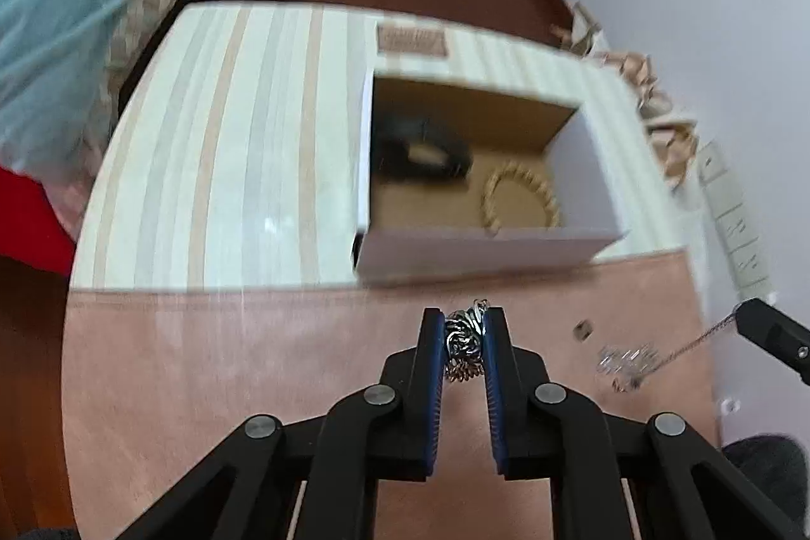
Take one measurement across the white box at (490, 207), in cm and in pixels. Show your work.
Physical size ~ 13.6 cm
Edges: (487, 272), (497, 92)
Size in the image = sqrt((497 - 487)**2 + (272 - 92)**2) = 180 px
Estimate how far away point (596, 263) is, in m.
0.328
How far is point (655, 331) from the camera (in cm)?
31.7
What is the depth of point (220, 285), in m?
0.221
